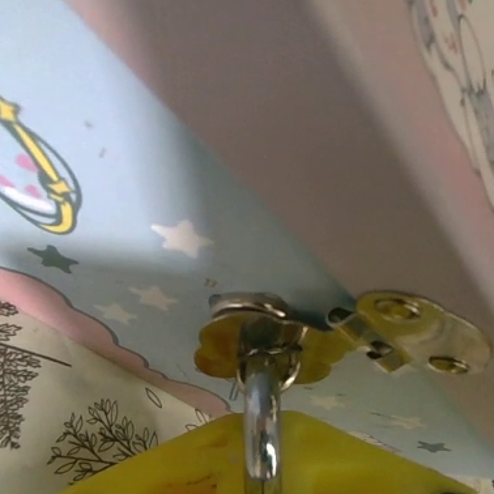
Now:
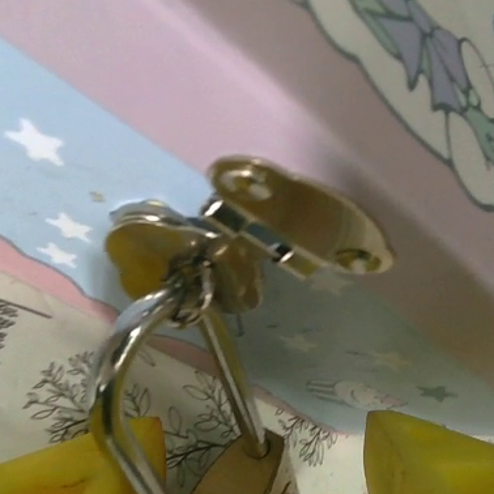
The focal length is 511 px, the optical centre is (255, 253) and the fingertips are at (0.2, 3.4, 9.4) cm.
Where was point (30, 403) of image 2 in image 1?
[54, 457]
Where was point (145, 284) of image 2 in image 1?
[212, 353]
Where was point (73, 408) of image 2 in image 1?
[93, 458]
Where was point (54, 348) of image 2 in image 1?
[70, 399]
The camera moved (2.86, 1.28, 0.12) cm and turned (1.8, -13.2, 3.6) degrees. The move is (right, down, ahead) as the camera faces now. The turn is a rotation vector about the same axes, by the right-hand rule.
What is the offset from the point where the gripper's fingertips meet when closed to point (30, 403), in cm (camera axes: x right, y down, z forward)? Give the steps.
Same point in image 1: (54, 457)
Lens distortion: small
Without the rotation = (54, 457) rotated by (-1.8, 13.2, -3.6) degrees = (192, 472)
Parallax in x = 192 - 30 = 162 px
Pixels from centre = 192 - 255 = -63 px
Depth = (focal length * move right - pixels from centre * move ahead) / parallax = (511 * 2.86 - (-63) * 0.12) / 162 = (1461.46 - (-7.56)) / 162 = 1469.02 / 162 = 9.1 cm
Right of the camera = (x - centre x) * depth / focal length = (30 - 255) * 9.1 / 511 = -4.0 cm
Down from the camera = (y - centre y) * depth / focal length = (403 - 253) * 9.1 / 511 = 2.7 cm
From the fingertips = (right, down, depth) - fingertips = (-4.0, 2.7, 9.1) - (0.2, 3.4, 9.4) = (-4.2, -0.7, -0.3) cm
Would the fingertips close on that exact spot? maybe
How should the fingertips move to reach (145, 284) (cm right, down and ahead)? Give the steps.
Same point in image 1: (212, 353)
Lens distortion: small
Without the rotation = (212, 353) rotated by (-1.8, 13.2, -3.6) degrees = (337, 370)
Parallax in x = 337 - 145 = 192 px
Pixels from centre = 337 - 255 = 82 px
Depth = (focal length * move right - pixels from centre * move ahead) / parallax = (511 * 2.86 - 82 * 0.12) / 192 = (1461.46 - 9.84) / 192 = 1451.62 / 192 = 7.6 cm
Right of the camera = (x - centre x) * depth / focal length = (145 - 255) * 7.6 / 511 = -1.6 cm
Down from the camera = (y - centre y) * depth / focal length = (284 - 253) * 7.6 / 511 = 0.5 cm
From the fingertips = (right, down, depth) - fingertips = (-1.6, 0.5, 7.6) - (0.2, 3.4, 9.4) = (-1.8, -2.9, -1.8) cm
Would the fingertips close on that exact spot? no
